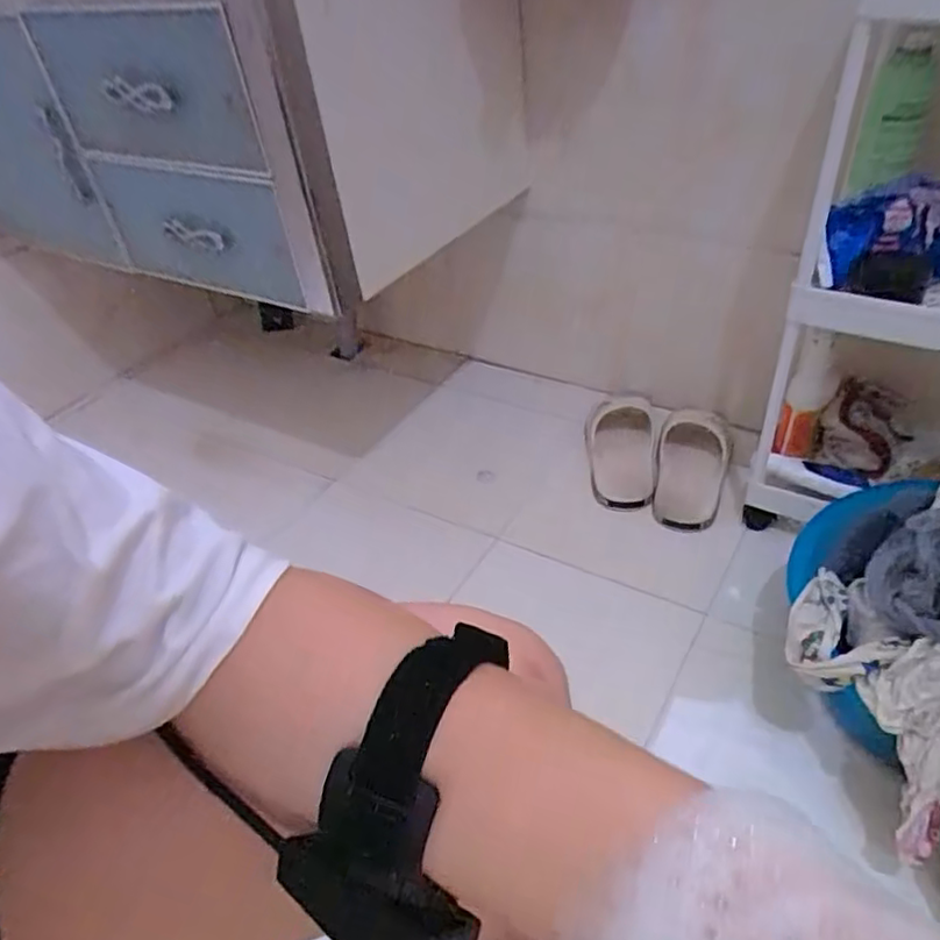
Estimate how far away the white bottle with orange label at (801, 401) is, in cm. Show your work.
Edge pixels: (828, 331), (790, 457)
Physical span ≈ 17.0 cm
Apparent span = sqrt((828 - 790)^2 + (457 - 331)^2) = 132 px
Focal length ≈ 710 px
Distance from the camera = focal length * physical span / apparent span = 710 * 17.0 / 132 = 91.4 cm
